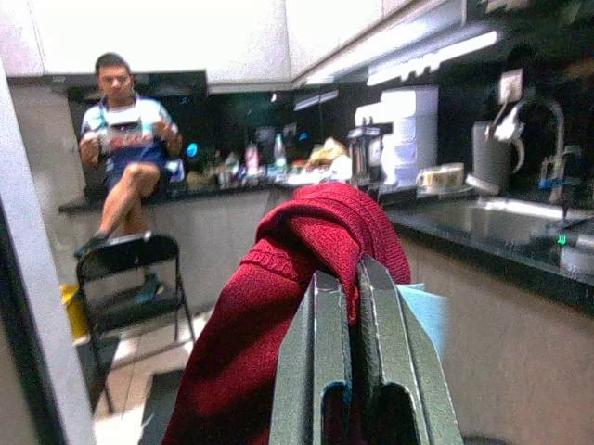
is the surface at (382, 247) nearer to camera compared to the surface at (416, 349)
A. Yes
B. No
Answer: B
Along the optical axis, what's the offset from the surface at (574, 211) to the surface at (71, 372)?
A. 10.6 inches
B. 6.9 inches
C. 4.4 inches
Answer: B
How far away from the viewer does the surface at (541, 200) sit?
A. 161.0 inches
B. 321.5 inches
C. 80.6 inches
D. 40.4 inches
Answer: D
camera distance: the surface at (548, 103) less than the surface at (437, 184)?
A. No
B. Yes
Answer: B
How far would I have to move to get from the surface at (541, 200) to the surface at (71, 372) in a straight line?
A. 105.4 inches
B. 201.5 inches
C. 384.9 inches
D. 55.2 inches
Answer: D
